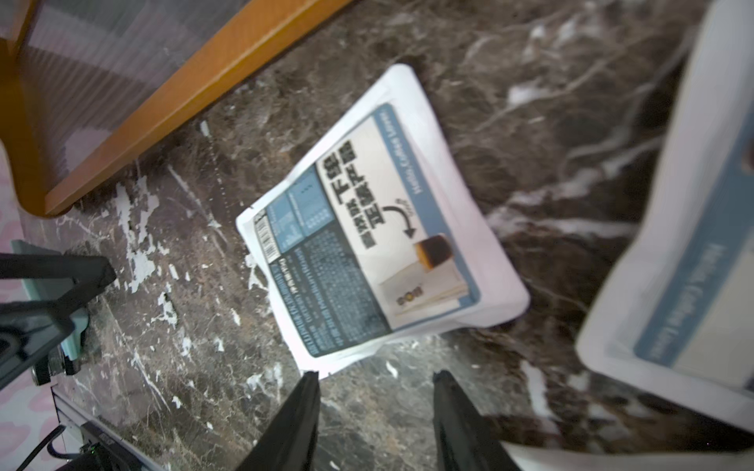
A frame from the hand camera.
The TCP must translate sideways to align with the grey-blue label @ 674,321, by 83 mm to the right.
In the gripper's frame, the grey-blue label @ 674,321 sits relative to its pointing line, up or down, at 35 mm up.
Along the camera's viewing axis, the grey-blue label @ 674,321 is 73 mm out.
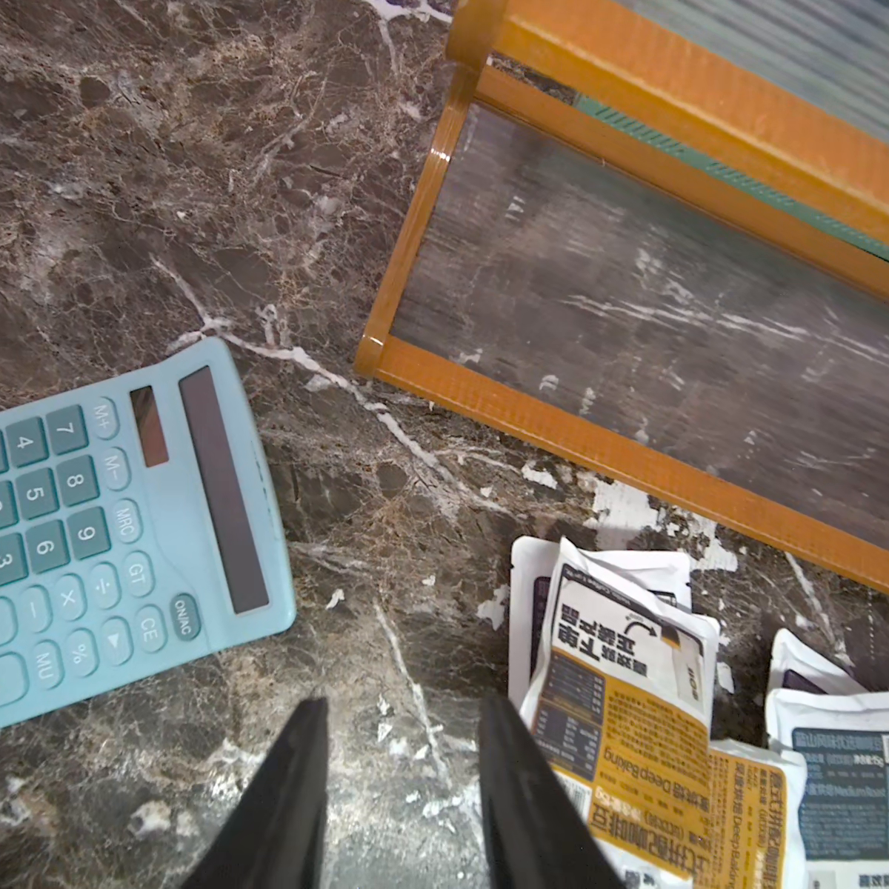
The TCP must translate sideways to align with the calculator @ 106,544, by 122 mm to the left.
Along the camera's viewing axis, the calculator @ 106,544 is 204 mm out.
